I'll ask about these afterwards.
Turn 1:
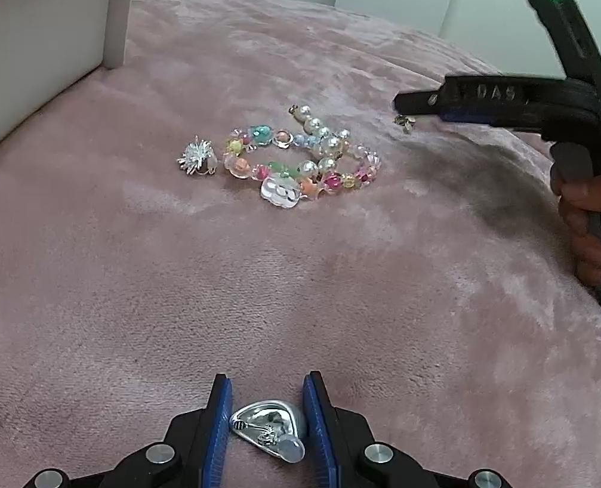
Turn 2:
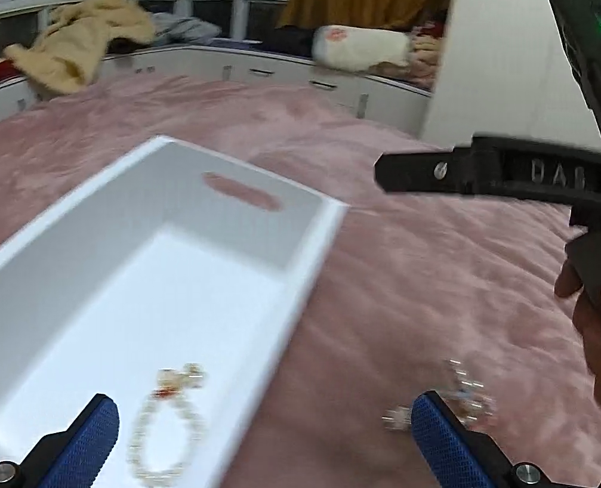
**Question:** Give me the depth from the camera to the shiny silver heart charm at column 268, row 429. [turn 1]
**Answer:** about 98 mm

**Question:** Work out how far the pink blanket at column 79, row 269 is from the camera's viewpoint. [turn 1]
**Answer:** about 119 mm

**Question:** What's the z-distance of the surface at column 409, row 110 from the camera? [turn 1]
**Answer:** about 232 mm

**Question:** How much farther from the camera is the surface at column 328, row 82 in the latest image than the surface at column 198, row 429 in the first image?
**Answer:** 1644 mm

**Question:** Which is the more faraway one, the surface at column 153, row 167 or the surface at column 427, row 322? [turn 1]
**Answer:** the surface at column 153, row 167

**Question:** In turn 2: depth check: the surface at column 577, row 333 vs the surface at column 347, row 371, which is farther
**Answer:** the surface at column 577, row 333

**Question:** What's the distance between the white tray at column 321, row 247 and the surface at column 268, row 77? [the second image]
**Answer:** about 1837 mm

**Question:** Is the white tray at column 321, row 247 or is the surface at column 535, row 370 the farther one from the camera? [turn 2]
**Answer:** the surface at column 535, row 370

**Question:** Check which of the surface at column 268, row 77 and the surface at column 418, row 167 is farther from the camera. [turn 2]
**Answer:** the surface at column 268, row 77

